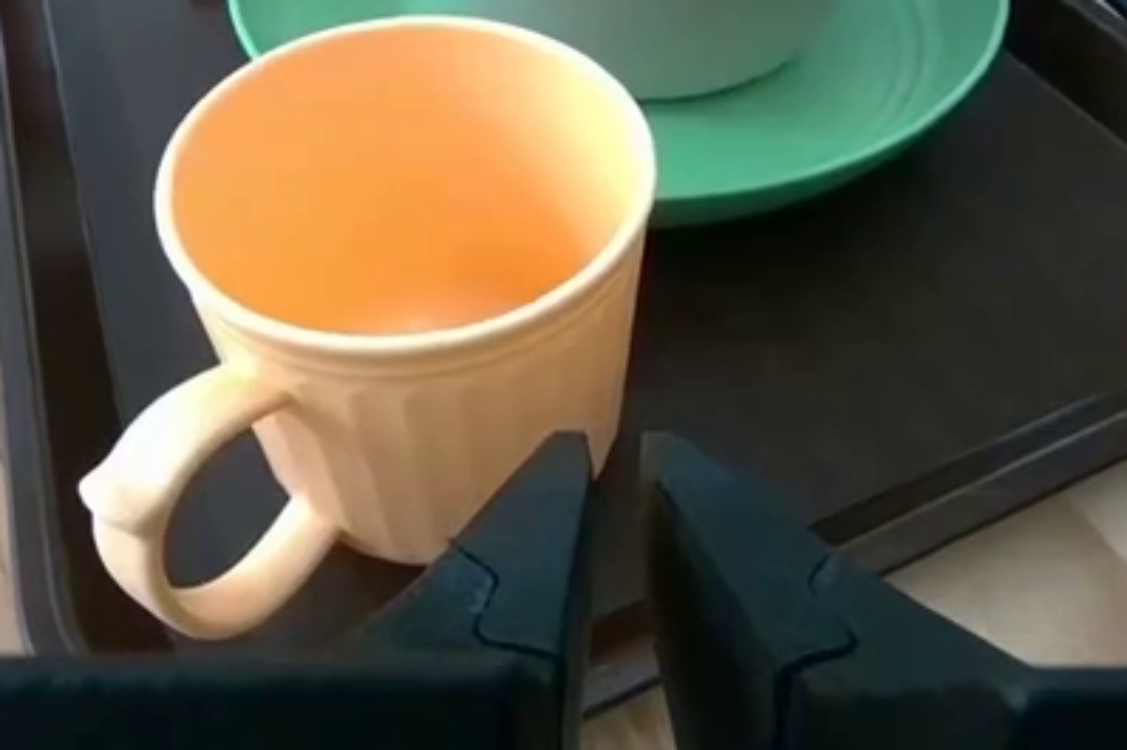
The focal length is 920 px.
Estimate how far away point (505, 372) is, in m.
0.15
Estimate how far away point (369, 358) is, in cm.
13.9
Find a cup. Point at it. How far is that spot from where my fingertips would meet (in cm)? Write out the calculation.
Where the fingertips would meet: at (626, 482), depth ≈ 11.0 cm
Cup: at (406, 174), depth ≈ 20.7 cm
Forward = object depth − fingertip depth = 20.7 − 11.0 = 9.7 cm
Right of the fingertips ≈ -4.0 cm
Down from the fingertips ≈ -5.2 cm
Total distance = √(forward² + right² + down²) = √(9.7² + (-4.0)² + (-5.2)²) = 11.7 cm
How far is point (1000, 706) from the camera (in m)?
0.04
